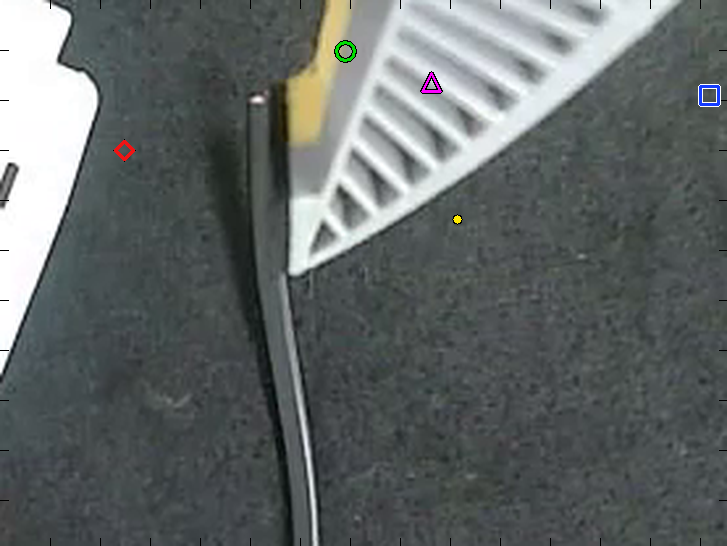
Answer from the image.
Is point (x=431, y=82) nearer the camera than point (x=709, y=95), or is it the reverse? Point (x=431, y=82).
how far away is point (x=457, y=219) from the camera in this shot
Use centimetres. 19.9 centimeters.
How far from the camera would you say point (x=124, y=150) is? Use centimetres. 18.5 centimeters.
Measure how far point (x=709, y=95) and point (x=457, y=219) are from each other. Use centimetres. 4.4 centimeters.
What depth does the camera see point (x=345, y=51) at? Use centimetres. 10.7 centimeters.
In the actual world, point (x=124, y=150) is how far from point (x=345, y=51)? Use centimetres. 8.6 centimeters.
